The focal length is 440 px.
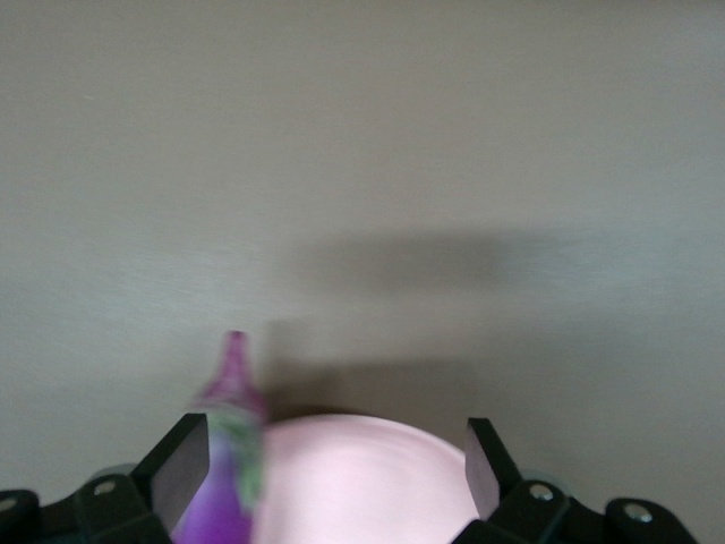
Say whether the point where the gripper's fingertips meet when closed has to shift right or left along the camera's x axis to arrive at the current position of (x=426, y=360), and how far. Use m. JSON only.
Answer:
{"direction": "right", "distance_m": 0.042}

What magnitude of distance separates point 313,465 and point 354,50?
0.717ft

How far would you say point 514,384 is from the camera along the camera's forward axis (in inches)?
9.27

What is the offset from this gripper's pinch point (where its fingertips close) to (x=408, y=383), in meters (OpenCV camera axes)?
(0.033, -0.006, 0.068)

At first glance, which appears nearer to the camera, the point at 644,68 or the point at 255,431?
the point at 255,431

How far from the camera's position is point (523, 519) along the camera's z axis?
95 millimetres

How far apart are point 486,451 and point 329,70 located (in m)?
0.20

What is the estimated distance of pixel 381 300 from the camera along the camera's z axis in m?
0.23

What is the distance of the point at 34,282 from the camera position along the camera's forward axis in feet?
0.73

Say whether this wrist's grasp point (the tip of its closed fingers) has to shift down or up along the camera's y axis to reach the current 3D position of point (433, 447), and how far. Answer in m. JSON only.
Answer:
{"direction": "down", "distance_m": 0.020}

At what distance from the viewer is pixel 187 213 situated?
229 mm

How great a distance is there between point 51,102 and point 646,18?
0.33m

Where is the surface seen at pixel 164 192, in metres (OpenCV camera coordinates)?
(-0.105, -0.044, 0.228)

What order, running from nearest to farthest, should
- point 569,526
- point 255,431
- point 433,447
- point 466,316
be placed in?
point 569,526 < point 255,431 < point 433,447 < point 466,316

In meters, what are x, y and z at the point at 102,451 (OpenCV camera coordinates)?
(-0.136, 0.090, 0.224)

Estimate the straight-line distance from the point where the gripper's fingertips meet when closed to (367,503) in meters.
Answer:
0.08

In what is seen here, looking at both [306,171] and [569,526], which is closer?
[569,526]

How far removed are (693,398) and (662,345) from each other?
0.03 metres

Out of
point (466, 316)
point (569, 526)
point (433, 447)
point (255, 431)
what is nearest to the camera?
point (569, 526)

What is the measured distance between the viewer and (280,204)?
0.758ft

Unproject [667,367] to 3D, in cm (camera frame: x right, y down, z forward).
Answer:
(16.6, 5.0, 24.0)

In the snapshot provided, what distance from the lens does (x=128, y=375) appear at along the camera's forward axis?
0.739ft

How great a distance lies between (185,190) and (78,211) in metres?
0.06

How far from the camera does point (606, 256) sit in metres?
0.24

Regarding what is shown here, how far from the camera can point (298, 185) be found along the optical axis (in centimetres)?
23.2

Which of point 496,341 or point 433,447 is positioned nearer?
point 433,447

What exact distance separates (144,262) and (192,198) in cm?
4.1
